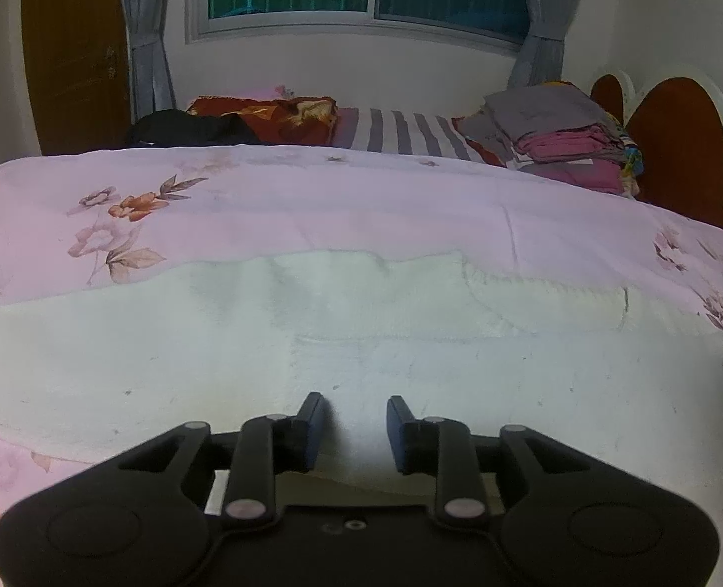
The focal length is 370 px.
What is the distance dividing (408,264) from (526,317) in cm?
8.6

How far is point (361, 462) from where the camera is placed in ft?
0.476

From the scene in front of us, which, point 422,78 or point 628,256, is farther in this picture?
point 422,78

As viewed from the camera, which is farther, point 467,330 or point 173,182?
point 173,182

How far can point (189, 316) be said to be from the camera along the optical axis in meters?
0.198

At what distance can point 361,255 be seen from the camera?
0.822 ft

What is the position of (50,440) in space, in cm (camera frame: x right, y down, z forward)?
(-15.9, 7.2, 12.7)

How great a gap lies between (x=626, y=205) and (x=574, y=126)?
0.912 meters

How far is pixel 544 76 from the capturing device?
1416 mm

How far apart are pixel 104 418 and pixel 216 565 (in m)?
0.148

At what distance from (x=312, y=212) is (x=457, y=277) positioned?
0.126 m

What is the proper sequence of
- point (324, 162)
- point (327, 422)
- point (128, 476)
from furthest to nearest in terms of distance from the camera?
point (324, 162), point (327, 422), point (128, 476)

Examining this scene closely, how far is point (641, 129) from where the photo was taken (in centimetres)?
107.8

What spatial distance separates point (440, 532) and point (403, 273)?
0.197m

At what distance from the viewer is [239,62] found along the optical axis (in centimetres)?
145.9

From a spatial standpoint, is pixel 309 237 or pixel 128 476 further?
pixel 309 237

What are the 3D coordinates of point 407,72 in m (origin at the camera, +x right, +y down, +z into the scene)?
(0.218, -1.051, 1.527)

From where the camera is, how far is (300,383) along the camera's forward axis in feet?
0.569

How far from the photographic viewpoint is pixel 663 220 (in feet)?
1.247

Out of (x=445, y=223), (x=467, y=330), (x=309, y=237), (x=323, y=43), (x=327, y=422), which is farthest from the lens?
(x=323, y=43)

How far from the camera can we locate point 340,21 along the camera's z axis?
1.387 metres

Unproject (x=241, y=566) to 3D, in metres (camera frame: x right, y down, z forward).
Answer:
(-0.018, 0.041, 0.043)
